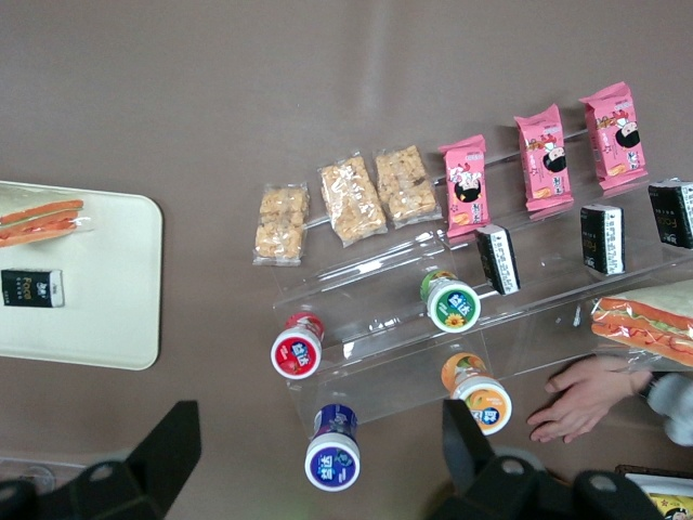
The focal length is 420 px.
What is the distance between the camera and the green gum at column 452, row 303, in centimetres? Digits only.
45

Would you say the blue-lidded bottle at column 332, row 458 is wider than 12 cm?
No.

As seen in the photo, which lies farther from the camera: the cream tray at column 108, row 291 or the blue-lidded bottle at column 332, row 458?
cream tray

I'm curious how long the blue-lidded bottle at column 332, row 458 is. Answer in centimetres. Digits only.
9

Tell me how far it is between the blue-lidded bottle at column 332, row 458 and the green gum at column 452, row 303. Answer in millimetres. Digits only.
200

